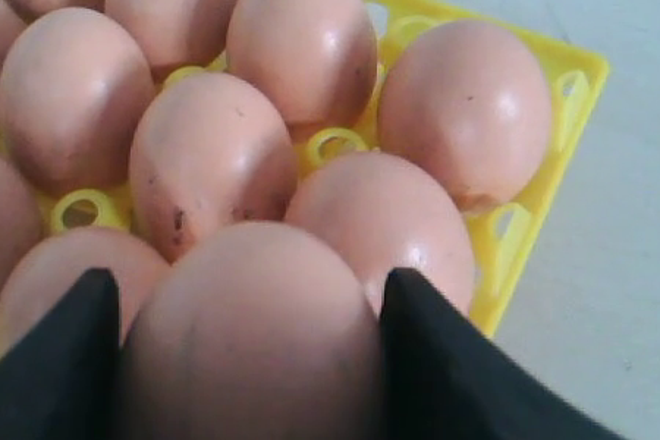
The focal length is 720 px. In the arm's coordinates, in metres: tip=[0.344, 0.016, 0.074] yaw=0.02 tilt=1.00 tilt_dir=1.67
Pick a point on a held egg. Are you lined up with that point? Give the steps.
Held egg: pixel (251, 379)
Going straight down, the gripper lands at: (252, 320)
Error right in the image ≈ 0.002 m
Error up in the image ≈ -0.017 m
Image right, in the arm's axes = (cos(yaw), sin(yaw)) = (cos(0.02), sin(0.02)) = (1.000, 0.020)
Image up, in the arm's axes = (-sin(yaw), cos(yaw)) = (-0.020, 1.000)
Move = error right · image right + error up · image up = 0.002 · (1.000, 0.020) + (-0.017) · (-0.020, 1.000) = (0.002, -0.017) m
Target = tip + move = (0.344, 0.016) + (0.002, -0.017) = (0.346, -0.001) m
Length of the move = √(0.002² + (-0.017)²) = 0.017 m
Lined up (within 0.02 m)? 0.017 < 0.02, so yes
